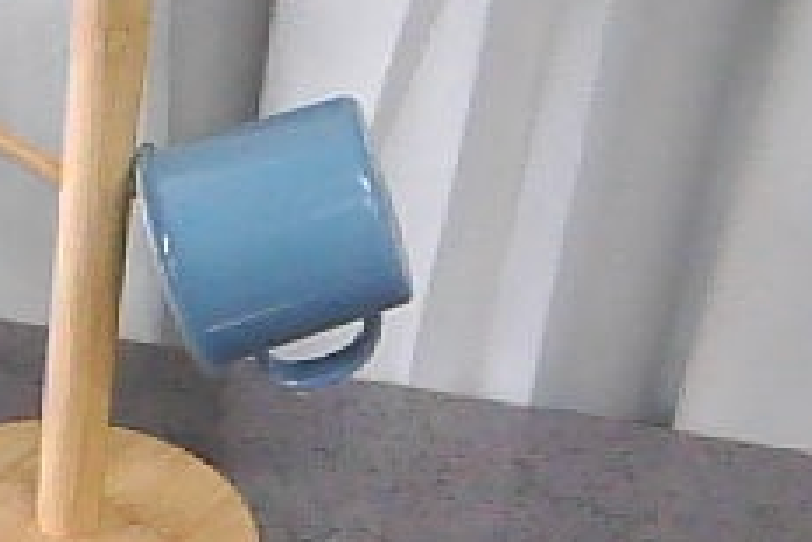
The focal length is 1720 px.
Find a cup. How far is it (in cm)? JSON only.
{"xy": [271, 225], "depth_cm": 49.2}
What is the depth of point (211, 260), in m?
0.49
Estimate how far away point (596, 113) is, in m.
0.64
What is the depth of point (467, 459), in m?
0.67
